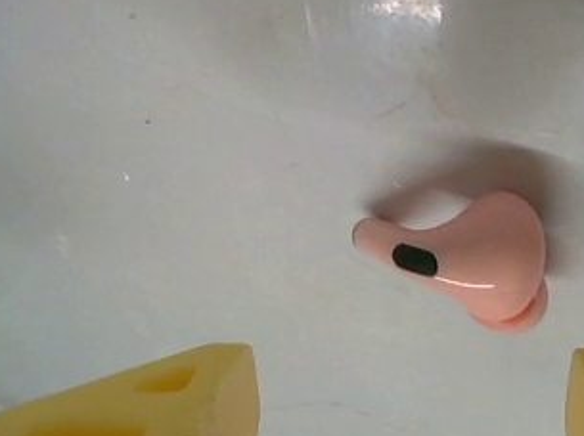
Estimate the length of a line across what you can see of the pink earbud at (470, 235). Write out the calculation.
Real size ≈ 1.5 cm
Edges: (438, 288), (497, 192)
Apparent size = √((497 − 438)² + (288 − 192)²) = 113 px
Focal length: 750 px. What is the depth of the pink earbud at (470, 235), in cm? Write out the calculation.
Distance from the camera = focal length × real size / apparent size = 750 × 1.5 / 113 = 10.0 cm
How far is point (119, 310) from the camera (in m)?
0.177
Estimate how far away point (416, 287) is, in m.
0.124
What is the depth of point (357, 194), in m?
0.117
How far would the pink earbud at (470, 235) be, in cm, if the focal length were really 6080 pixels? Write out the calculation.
Distance from the camera = focal length × real size / apparent size = 6080 × 1.5 / 113 = 80.7 cm
